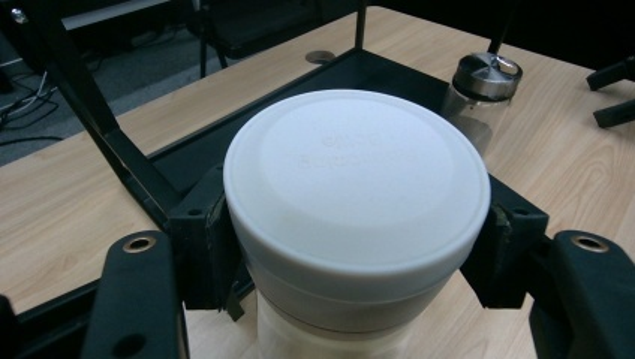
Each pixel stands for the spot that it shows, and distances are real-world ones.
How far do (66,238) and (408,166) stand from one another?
380 millimetres

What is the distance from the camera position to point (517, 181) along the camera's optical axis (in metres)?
0.369

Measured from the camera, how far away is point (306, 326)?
8.4 centimetres

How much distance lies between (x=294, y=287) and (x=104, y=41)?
263.2 cm

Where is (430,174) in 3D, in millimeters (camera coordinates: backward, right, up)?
(-81, 28, 1)

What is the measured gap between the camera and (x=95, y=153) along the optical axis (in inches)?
16.44

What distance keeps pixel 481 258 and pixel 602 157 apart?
0.435 meters

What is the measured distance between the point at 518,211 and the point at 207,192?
7.9 centimetres

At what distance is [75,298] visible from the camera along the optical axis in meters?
0.067

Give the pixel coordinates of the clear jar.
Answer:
[481,93]

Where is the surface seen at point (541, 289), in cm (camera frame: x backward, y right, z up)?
(-7.5, 5.2, -2.5)

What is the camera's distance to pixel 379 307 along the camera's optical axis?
2.82 inches

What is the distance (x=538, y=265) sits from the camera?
0.247ft

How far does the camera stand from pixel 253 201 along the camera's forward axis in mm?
74

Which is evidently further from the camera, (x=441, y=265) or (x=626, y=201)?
(x=626, y=201)

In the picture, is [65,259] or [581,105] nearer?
[65,259]

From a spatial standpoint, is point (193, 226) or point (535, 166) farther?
point (535, 166)

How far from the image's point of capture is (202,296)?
81 mm
